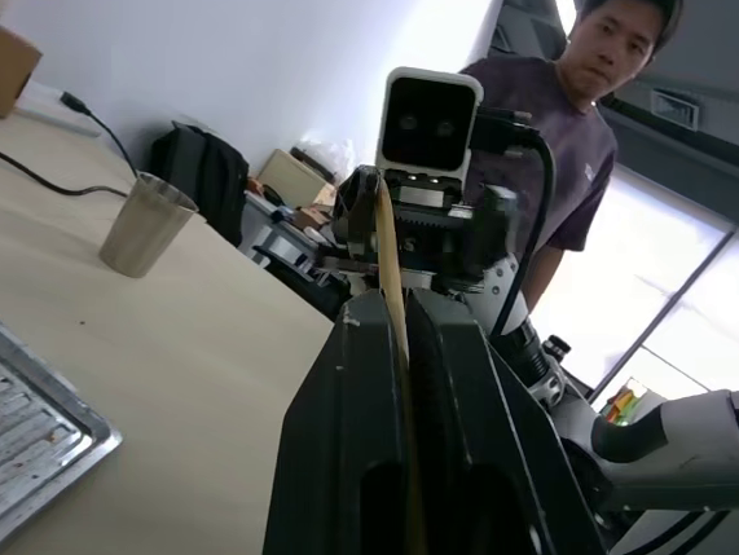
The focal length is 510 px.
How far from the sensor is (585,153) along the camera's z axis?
3.175ft

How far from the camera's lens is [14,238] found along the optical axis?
40.1 centimetres

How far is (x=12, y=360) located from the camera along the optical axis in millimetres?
272

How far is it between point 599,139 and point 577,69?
0.14 m

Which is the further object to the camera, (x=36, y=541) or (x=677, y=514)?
(x=677, y=514)

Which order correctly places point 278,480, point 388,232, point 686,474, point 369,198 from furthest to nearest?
point 686,474 → point 369,198 → point 388,232 → point 278,480

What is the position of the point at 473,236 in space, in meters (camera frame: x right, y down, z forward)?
(0.045, -0.019, 0.228)

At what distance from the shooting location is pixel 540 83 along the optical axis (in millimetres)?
956

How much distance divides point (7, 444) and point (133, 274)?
0.887ft

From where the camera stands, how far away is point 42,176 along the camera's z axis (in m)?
0.55

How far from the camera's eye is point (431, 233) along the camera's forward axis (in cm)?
22.8

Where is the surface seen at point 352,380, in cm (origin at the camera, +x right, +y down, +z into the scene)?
(-0.2, 1.3, 6.6)

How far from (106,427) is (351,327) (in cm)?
25.2

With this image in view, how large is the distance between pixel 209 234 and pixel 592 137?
28.56 inches

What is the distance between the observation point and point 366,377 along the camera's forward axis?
0.07 metres

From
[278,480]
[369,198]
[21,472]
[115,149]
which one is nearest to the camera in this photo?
[278,480]

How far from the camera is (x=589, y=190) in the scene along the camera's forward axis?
0.99 m

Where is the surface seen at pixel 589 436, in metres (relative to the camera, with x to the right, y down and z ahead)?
(0.147, 0.107, 0.343)

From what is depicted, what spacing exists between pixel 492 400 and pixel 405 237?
16.6 cm

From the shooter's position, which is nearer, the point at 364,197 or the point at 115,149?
the point at 364,197

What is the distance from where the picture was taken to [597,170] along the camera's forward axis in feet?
3.23

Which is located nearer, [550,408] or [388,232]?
[388,232]

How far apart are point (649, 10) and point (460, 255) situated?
0.92 metres
